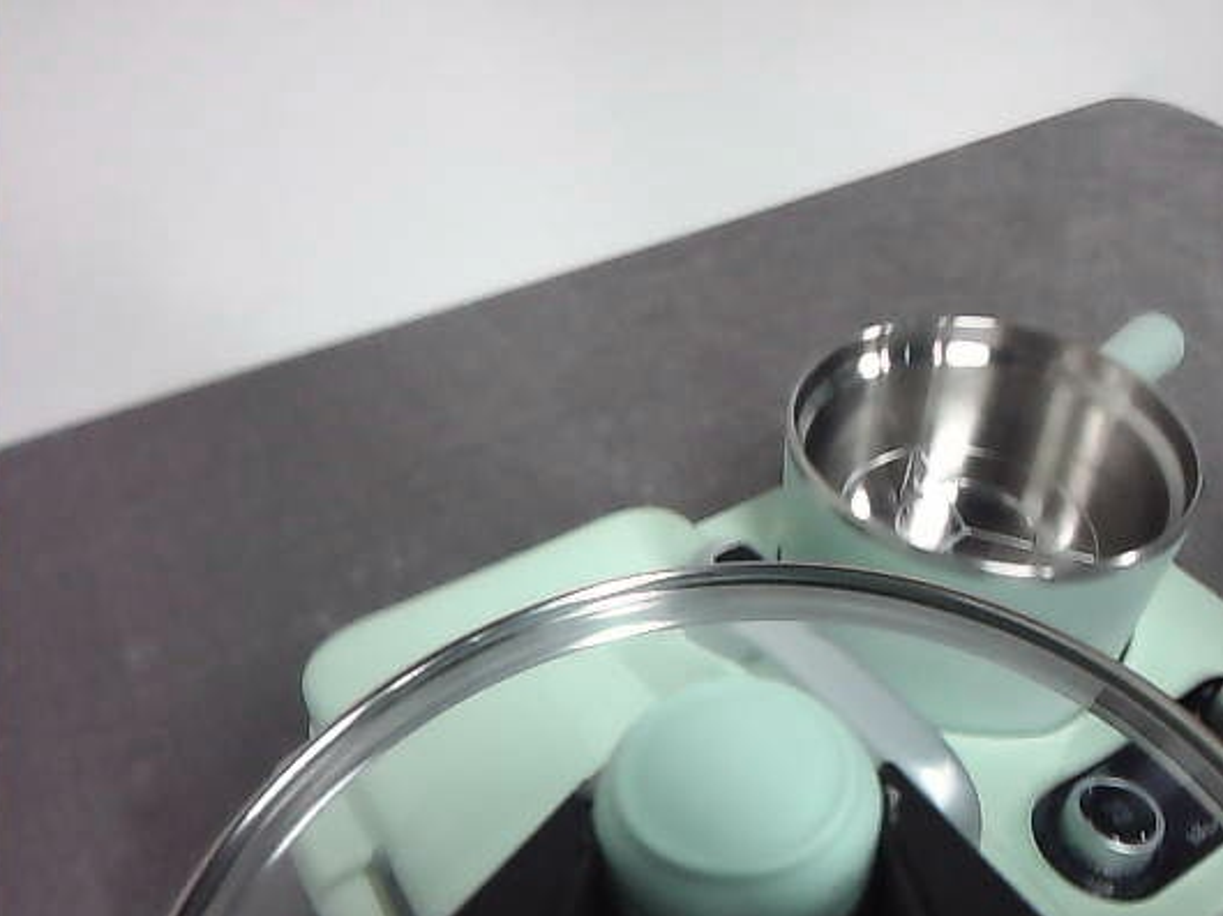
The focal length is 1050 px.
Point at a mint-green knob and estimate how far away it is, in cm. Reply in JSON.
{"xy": [739, 797], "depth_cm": 10.6}
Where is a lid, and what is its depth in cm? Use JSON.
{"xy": [1141, 843], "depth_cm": 35.3}
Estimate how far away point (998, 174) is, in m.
0.872
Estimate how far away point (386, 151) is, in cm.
62.1
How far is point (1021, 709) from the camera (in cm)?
39.3
